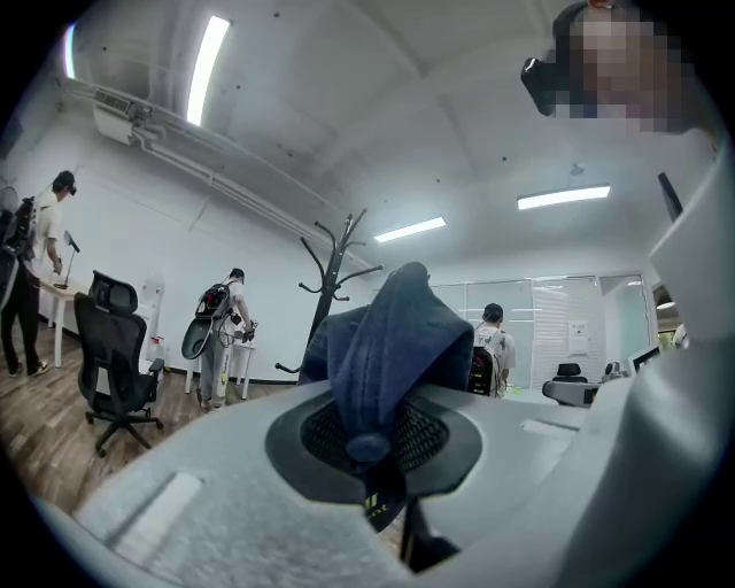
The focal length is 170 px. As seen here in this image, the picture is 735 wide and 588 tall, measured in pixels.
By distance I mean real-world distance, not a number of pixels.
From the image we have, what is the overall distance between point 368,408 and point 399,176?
3350 millimetres

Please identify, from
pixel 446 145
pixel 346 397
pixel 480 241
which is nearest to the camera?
pixel 346 397

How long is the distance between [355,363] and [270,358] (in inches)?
133.94

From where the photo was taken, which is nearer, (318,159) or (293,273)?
(318,159)

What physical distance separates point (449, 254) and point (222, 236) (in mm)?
4304

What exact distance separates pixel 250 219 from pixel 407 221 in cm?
313.4

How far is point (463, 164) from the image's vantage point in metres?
2.109

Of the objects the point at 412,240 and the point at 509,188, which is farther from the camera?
the point at 412,240

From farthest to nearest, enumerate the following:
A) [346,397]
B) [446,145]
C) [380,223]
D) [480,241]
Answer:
[380,223] > [480,241] > [446,145] > [346,397]

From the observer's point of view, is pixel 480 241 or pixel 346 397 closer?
pixel 346 397

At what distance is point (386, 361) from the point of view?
0.083 metres

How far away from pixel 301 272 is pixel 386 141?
2.740 metres

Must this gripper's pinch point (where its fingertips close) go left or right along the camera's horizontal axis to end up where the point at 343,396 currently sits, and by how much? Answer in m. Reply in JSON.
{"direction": "left", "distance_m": 0.020}

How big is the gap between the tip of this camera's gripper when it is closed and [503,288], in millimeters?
3342

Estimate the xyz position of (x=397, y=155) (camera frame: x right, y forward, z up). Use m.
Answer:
(0.469, 2.278, 2.125)

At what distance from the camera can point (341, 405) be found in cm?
8.1

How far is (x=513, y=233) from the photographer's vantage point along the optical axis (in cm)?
271.9

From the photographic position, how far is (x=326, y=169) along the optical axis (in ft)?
8.987

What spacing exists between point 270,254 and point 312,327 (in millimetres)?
2825

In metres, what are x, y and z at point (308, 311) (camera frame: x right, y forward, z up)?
(-1.206, 3.400, -0.410)

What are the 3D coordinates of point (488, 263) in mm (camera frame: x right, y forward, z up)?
(2288, 2880, 533)

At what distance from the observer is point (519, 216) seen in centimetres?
247.8

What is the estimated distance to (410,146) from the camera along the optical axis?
2.084 meters

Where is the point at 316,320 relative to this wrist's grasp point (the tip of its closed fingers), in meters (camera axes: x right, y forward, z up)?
(-0.214, 0.565, -0.065)

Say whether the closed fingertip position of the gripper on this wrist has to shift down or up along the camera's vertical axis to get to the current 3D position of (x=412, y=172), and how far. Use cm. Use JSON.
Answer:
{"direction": "up", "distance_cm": 204.5}

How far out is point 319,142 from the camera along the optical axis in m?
2.211

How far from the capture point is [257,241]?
271.1 centimetres
